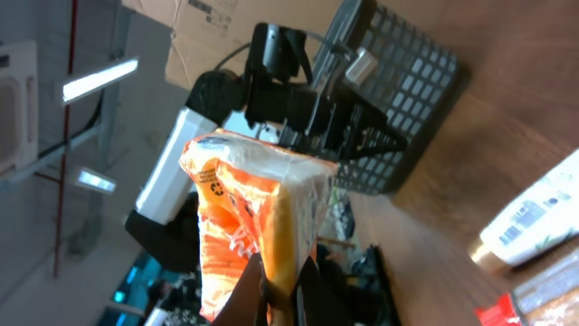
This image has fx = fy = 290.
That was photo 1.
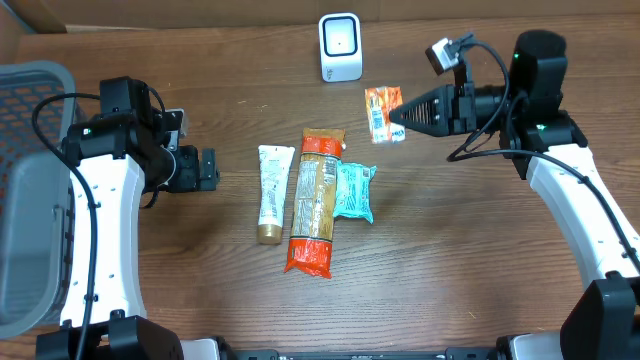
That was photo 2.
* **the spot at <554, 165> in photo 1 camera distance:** 36 cm
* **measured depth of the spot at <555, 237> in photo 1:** 32 cm
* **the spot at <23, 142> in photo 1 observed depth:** 228 cm
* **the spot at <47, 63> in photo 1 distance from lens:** 276 cm
